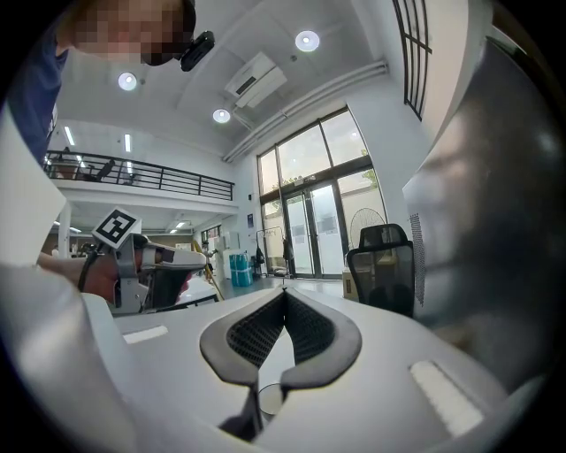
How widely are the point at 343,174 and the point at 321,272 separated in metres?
2.522

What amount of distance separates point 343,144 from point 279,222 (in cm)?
286.2

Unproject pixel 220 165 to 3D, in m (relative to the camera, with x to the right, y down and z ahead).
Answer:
(-2.589, -2.281, 4.846)

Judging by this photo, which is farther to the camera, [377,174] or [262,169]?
[262,169]

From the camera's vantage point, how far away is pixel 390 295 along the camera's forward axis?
0.678 meters

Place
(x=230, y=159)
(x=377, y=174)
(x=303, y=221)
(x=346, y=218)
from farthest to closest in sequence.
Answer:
(x=230, y=159), (x=303, y=221), (x=346, y=218), (x=377, y=174)

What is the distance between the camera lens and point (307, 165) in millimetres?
3618

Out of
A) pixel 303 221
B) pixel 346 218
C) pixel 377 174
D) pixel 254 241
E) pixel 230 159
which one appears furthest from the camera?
pixel 230 159

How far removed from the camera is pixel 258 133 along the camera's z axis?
13.171 feet

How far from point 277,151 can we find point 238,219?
2868 millimetres

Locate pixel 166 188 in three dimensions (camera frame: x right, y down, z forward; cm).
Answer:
(-366.5, -103.6, 327.0)

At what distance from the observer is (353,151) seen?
2.827 metres

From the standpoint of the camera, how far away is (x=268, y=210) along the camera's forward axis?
4429 millimetres

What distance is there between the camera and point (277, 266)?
3977mm

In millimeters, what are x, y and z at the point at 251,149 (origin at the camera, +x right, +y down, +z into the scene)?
(-1280, -2834, 4697)

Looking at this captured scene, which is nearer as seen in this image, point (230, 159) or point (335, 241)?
point (335, 241)

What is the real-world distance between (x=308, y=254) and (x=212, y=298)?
9.127ft

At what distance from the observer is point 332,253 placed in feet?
10.240

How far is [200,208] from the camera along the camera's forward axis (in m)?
3.891

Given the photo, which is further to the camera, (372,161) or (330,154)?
(330,154)

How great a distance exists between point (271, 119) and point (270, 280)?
490.3cm

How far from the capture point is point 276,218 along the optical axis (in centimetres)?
418.9

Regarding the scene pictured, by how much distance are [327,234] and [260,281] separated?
230.7cm
